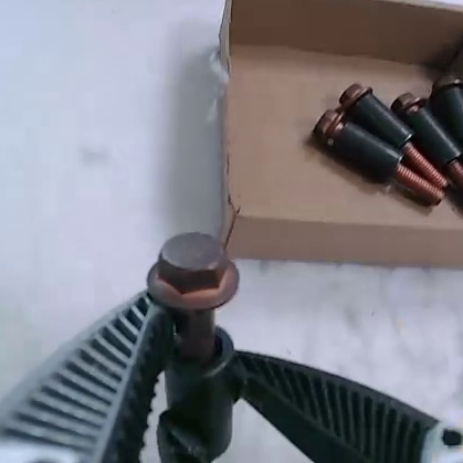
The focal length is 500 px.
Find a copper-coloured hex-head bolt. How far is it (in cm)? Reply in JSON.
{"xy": [193, 277], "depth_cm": 10.6}
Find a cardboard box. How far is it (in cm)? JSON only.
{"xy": [296, 42], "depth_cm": 30.8}
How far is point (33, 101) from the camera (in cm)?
27.1
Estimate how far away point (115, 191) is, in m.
0.25
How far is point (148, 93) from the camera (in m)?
0.28
